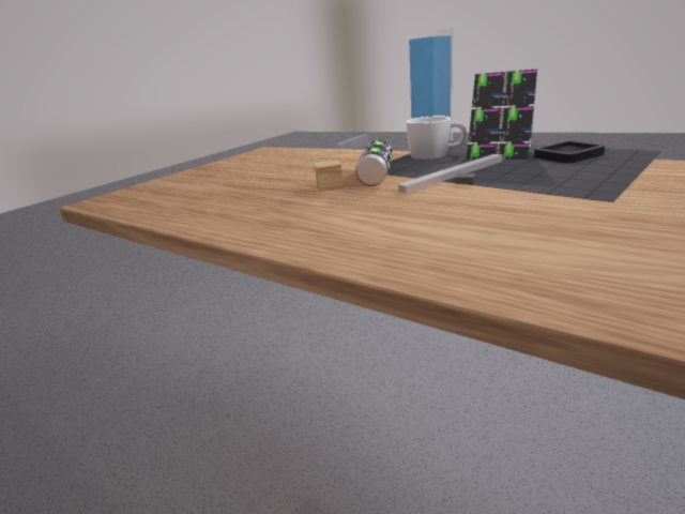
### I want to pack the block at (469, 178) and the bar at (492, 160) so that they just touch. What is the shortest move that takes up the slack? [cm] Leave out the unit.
1.7

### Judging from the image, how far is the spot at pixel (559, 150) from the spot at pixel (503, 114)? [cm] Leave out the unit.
12.0

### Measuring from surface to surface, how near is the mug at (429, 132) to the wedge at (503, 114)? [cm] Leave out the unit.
0.9

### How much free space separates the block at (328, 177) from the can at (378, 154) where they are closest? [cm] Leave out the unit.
2.2

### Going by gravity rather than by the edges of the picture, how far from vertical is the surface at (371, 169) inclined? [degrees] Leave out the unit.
0

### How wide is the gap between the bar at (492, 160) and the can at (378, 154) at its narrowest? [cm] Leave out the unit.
4.0

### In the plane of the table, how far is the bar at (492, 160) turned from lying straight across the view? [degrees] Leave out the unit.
35

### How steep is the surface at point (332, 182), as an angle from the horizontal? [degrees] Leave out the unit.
90

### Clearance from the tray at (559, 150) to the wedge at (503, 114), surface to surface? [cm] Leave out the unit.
0.9

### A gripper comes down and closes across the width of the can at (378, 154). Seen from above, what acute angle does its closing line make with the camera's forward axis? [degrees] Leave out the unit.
80

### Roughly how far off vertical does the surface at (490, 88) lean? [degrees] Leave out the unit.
25

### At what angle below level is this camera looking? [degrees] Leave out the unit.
25

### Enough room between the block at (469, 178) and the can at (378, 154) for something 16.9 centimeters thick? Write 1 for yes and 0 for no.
0

